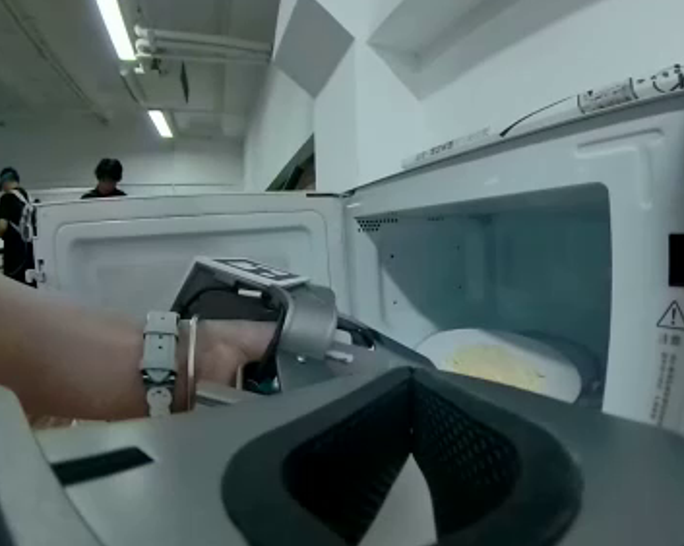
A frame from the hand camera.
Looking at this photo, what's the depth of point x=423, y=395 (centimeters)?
9.8 centimeters

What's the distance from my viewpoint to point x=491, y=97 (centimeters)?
49.1 centimeters

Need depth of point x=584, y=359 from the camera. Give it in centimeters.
23.6 centimeters

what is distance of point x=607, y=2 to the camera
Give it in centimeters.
21.6 centimeters

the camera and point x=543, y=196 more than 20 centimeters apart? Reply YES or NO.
NO

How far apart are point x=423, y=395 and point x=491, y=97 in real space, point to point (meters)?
0.633 meters

